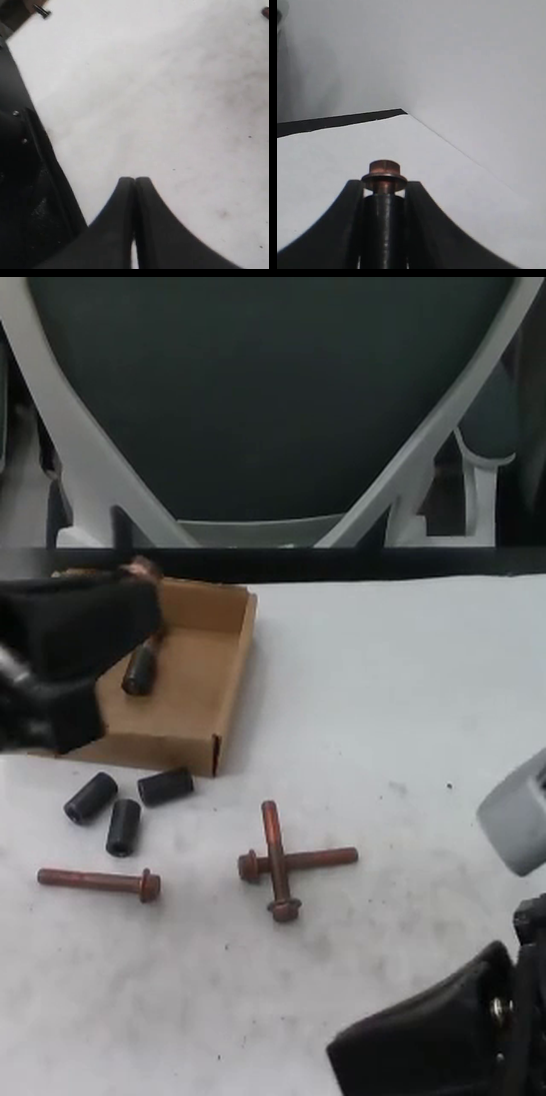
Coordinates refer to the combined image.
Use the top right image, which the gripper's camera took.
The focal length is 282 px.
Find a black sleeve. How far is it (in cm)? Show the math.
Location: (383, 229)
Opposite edges: (362, 234), (404, 234)
Apparent size = 404 - 362 = 42 px
Real size ~ 1.6 cm
Depth = focal length * real size / apparent size = 282 * 1.6 / 42 = 10.7 cm
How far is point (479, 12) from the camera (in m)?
0.651
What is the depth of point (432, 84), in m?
0.772
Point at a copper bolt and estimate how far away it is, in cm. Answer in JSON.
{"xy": [384, 174], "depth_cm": 11.1}
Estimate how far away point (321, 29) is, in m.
0.989
